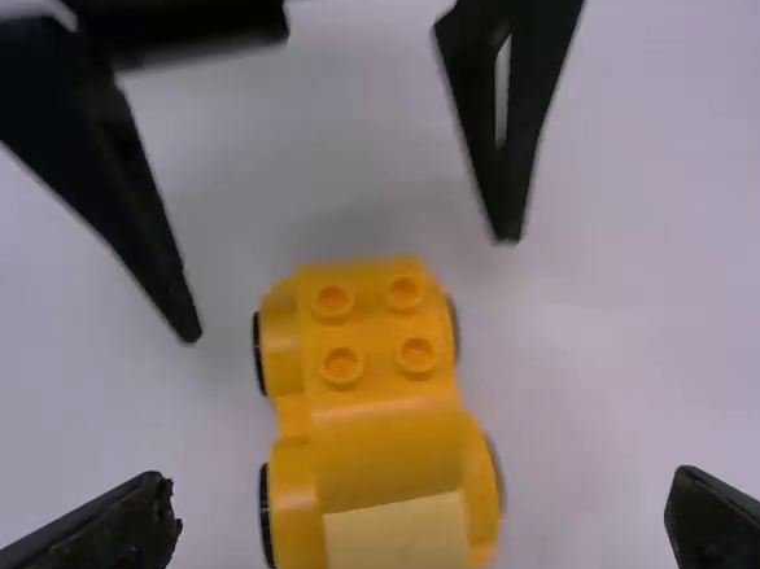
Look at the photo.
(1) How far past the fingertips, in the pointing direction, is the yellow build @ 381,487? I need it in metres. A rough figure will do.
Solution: 0.01 metres.
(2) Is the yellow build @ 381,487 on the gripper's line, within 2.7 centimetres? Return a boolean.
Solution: True
